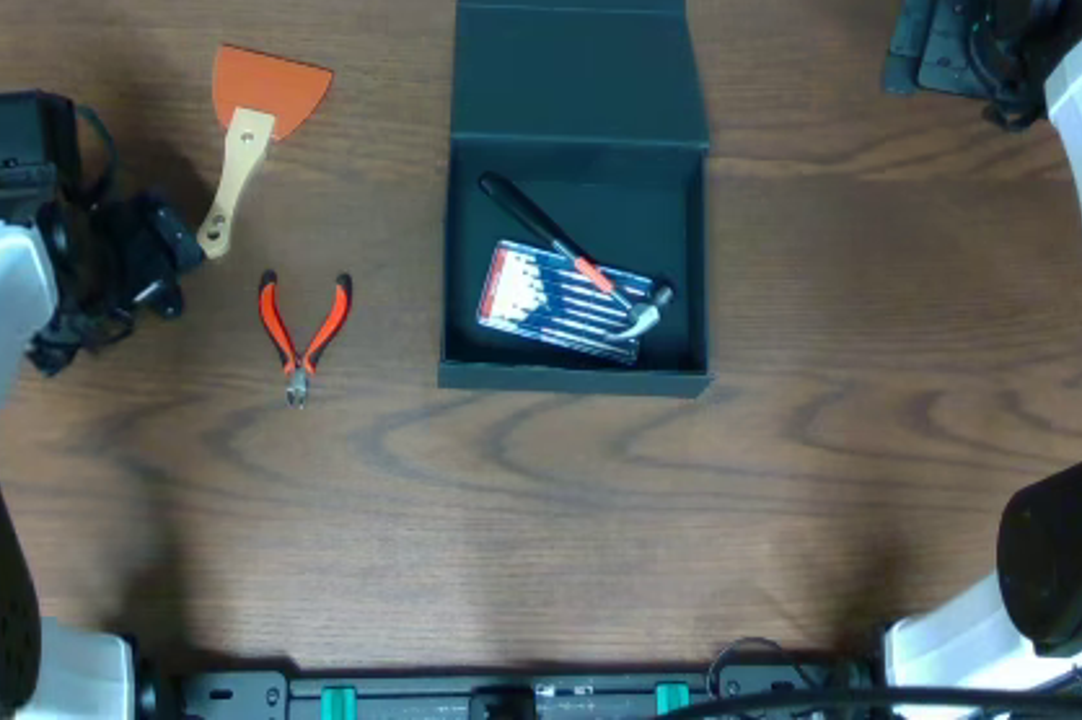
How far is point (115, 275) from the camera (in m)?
0.779
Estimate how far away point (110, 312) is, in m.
0.804
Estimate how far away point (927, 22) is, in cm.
71.6
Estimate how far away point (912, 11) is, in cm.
71.9
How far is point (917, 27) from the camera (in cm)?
71.8
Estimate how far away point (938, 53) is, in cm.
69.5
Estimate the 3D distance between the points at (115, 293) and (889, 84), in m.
0.516
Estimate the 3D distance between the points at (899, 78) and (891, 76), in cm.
0.5
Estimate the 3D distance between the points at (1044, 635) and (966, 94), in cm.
33.0
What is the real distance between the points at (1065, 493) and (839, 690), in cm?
31.6
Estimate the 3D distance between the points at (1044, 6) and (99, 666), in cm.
58.1
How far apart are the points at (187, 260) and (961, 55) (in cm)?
51.9
